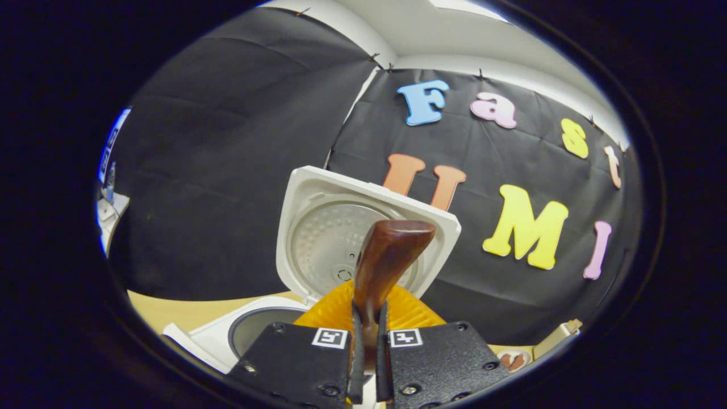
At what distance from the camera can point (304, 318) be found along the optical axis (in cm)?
8.0

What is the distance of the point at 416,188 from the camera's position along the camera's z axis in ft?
2.219

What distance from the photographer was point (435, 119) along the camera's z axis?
27.15 inches

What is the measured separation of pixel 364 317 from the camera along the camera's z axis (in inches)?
3.59

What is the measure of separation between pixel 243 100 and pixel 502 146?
1.076m

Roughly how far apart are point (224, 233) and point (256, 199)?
9.41 inches

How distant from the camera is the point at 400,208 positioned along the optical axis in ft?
0.684

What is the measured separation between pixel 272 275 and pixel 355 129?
93.5 centimetres

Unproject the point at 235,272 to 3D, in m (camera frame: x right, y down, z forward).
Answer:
(-0.637, 0.360, 0.669)

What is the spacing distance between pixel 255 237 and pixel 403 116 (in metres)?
0.914

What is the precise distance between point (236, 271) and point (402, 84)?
4.612ft

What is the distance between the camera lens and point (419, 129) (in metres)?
0.717

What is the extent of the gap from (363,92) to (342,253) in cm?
101.1

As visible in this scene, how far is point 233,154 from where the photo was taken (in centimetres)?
55.6

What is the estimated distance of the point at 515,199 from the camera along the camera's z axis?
519mm

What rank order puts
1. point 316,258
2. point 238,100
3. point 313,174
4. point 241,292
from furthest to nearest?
point 241,292 → point 238,100 → point 316,258 → point 313,174

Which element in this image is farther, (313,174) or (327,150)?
(327,150)

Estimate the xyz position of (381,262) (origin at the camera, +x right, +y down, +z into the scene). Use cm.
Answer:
(0.7, 2.9, 8.1)

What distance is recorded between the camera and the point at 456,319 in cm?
49.9

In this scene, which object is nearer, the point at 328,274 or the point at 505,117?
the point at 328,274

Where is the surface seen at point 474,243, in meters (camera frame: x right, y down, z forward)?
(0.379, 0.143, 0.550)

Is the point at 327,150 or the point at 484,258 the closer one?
the point at 484,258

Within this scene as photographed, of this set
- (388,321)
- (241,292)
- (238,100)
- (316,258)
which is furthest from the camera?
(241,292)
